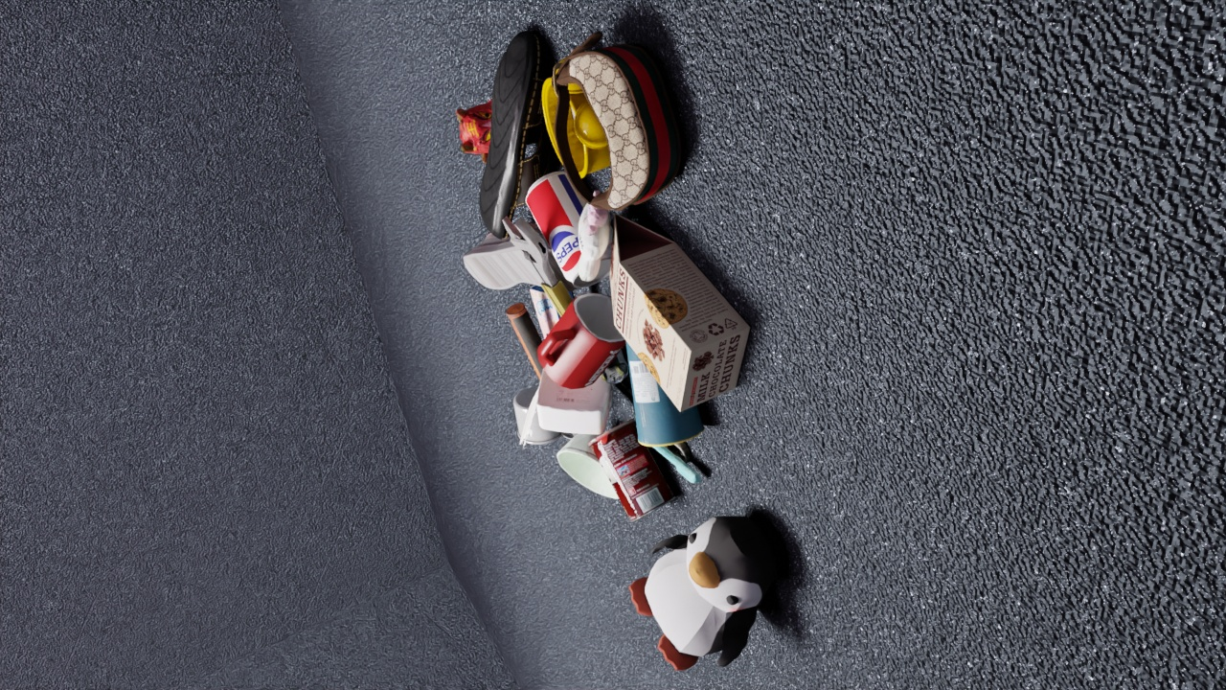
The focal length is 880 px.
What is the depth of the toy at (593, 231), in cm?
97.3
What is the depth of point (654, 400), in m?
0.967
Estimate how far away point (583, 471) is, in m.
1.242
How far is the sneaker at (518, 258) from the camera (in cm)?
120.8
